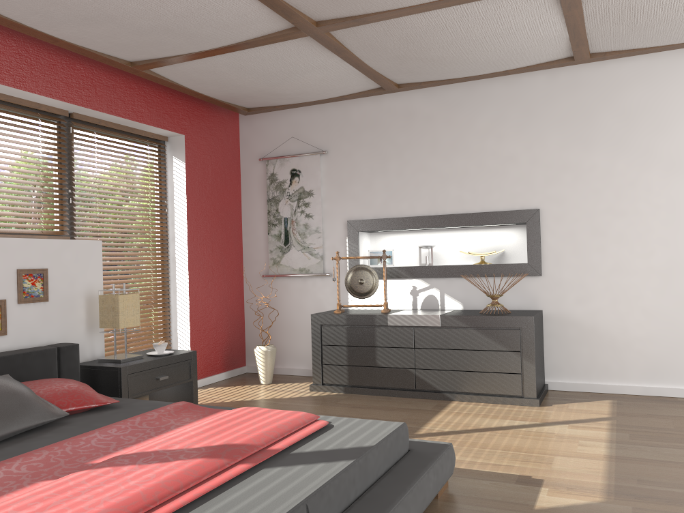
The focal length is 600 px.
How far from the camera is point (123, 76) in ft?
14.5

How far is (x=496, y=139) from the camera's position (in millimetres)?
4733

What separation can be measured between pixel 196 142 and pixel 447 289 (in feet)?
8.02

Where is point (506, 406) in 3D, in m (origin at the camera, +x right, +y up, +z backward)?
(1.11, -1.01, -4.09)

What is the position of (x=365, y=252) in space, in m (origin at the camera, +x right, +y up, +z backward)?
(0.20, 0.03, -5.34)

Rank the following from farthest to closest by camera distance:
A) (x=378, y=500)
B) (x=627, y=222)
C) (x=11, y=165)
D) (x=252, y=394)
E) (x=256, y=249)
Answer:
(x=256, y=249) > (x=252, y=394) > (x=627, y=222) > (x=11, y=165) > (x=378, y=500)

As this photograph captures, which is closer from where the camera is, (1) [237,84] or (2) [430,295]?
(1) [237,84]

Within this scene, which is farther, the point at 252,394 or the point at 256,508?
the point at 252,394

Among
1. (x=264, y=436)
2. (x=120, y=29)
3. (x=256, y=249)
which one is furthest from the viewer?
(x=256, y=249)

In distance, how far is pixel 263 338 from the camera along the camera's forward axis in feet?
18.5

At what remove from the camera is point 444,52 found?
3848 millimetres

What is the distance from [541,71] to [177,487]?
13.2 ft

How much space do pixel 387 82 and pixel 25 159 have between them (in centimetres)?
258

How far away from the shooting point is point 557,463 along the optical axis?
292 centimetres

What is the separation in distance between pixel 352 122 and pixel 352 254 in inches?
44.9

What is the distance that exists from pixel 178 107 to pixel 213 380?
232 cm

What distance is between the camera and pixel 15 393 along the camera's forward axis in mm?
2621

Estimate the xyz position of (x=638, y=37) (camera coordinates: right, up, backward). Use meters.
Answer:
(1.85, 1.36, -3.77)

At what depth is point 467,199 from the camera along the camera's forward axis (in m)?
4.83

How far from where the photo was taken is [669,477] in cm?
270

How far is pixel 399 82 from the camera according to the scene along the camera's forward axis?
4681 mm

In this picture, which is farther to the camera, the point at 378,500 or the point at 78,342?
the point at 78,342

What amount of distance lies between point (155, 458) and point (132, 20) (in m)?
2.30
